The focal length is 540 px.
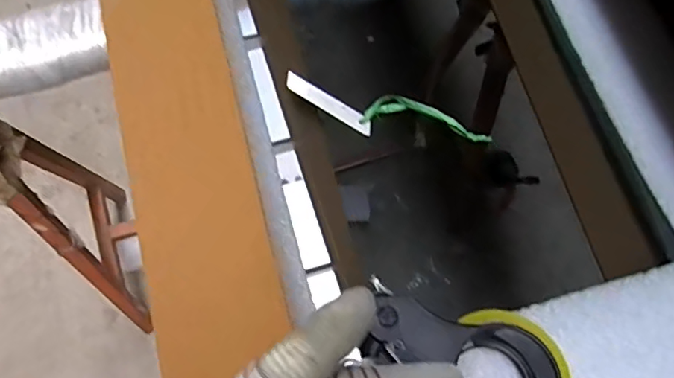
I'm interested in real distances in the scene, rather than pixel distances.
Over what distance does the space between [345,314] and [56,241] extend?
808mm

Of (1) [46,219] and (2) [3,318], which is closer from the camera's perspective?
(1) [46,219]

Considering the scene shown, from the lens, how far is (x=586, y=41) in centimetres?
58.1

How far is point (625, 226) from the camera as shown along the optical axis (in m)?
0.551

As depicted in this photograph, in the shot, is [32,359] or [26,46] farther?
[32,359]

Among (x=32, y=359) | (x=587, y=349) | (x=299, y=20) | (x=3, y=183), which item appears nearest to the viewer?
(x=587, y=349)

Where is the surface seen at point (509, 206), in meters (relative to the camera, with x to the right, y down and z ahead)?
(0.405, 0.041, 1.271)

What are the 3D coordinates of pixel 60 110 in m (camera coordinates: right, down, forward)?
(-0.778, -0.221, 1.522)

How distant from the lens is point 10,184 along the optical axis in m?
0.772

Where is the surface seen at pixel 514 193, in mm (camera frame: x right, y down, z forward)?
(404, 11, 1238)

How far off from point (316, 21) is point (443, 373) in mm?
1492

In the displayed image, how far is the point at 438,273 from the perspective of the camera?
1.355m

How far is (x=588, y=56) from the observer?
57.7cm

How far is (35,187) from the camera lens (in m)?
1.423

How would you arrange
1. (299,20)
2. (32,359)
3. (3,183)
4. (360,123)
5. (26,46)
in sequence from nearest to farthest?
(360,123) → (26,46) → (3,183) → (32,359) → (299,20)

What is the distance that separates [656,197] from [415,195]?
87.4 centimetres

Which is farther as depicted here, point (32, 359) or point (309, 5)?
point (32, 359)

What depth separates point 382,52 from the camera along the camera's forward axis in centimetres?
165.6

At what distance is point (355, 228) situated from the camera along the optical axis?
57.03 inches

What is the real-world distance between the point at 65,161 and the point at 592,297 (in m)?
1.106

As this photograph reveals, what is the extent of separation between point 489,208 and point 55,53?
97.3 cm

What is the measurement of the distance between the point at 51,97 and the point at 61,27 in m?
1.027

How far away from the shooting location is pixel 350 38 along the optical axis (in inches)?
65.57
